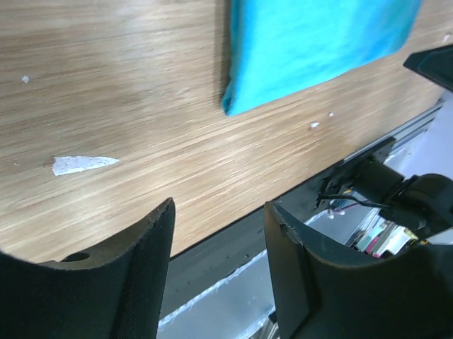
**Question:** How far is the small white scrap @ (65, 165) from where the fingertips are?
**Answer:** 8.8 centimetres.

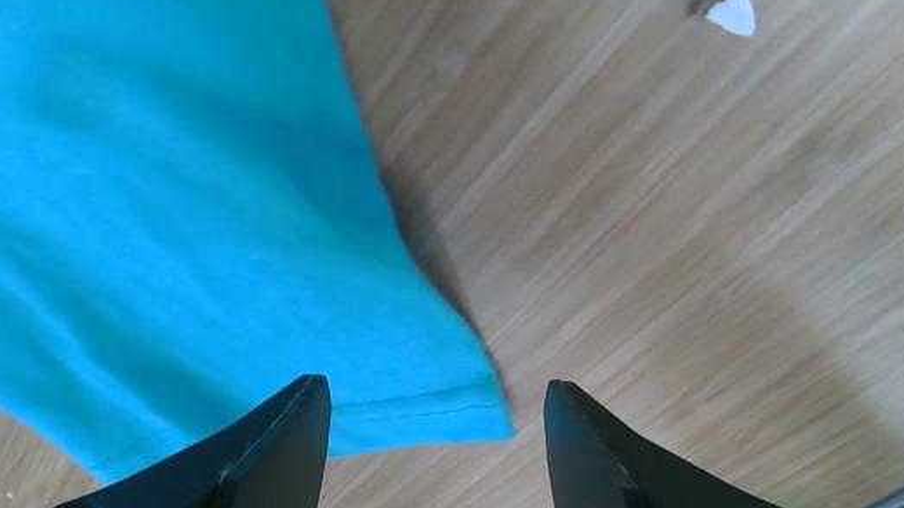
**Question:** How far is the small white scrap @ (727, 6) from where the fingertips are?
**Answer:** 10.1 centimetres.

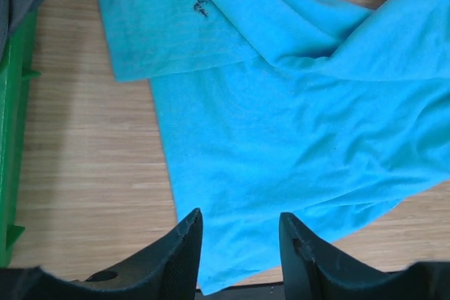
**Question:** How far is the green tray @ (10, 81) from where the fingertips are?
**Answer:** 13.9 centimetres.

